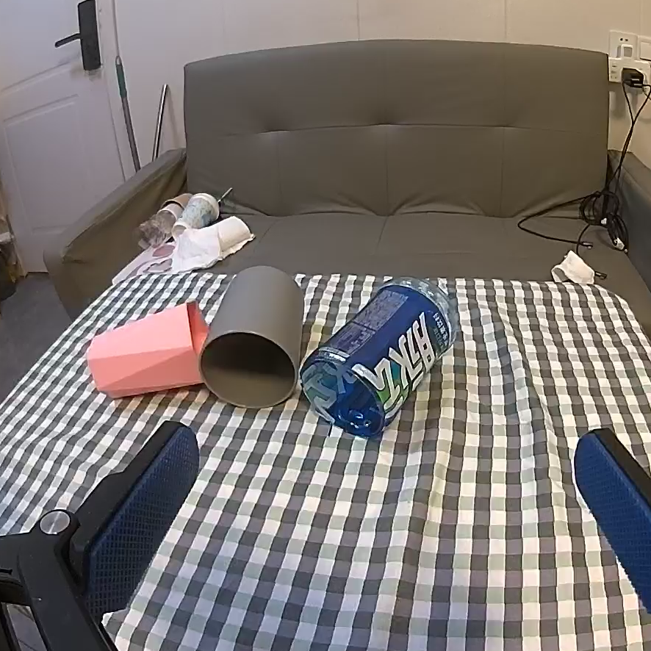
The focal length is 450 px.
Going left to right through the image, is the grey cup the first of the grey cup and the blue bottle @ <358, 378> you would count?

Yes.

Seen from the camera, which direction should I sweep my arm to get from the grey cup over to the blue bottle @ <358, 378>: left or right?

Right.

